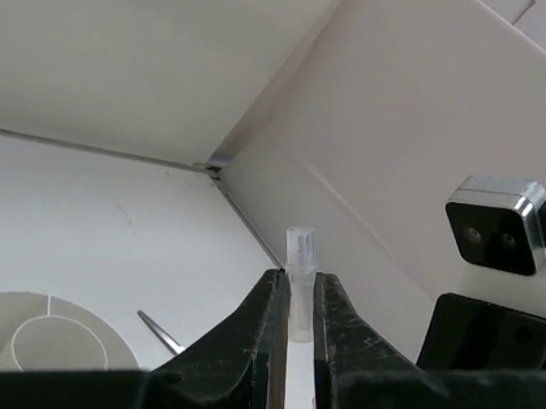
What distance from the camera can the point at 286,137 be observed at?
3.285 ft

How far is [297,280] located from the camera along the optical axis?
141 mm

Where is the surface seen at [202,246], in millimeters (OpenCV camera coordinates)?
(-105, 65, 785)

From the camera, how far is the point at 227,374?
0.076 metres

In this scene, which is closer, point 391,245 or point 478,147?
point 478,147

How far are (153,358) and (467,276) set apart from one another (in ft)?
1.319

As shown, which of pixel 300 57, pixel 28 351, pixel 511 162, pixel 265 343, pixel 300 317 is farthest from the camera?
pixel 300 57

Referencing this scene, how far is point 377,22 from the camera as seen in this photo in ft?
2.900

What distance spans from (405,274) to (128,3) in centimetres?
57.1

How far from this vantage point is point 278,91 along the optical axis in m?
1.002

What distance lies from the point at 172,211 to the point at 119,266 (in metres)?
0.188

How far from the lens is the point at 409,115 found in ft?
2.774

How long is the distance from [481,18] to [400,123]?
203mm

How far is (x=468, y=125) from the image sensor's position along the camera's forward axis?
2.577ft

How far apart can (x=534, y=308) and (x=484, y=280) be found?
0.027 m

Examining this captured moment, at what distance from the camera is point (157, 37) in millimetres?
726

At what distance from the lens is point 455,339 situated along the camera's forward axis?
22.2 cm

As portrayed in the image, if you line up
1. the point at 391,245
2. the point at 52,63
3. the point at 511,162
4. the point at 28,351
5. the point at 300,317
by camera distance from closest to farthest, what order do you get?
the point at 300,317 → the point at 28,351 → the point at 52,63 → the point at 511,162 → the point at 391,245

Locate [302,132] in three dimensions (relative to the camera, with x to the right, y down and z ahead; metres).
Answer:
(0.059, -0.137, 0.978)

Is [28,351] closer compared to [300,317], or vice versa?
[300,317]

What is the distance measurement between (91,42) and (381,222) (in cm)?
51.4

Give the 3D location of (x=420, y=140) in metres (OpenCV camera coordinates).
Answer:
(0.245, -0.107, 0.833)

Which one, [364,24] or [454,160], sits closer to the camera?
[454,160]
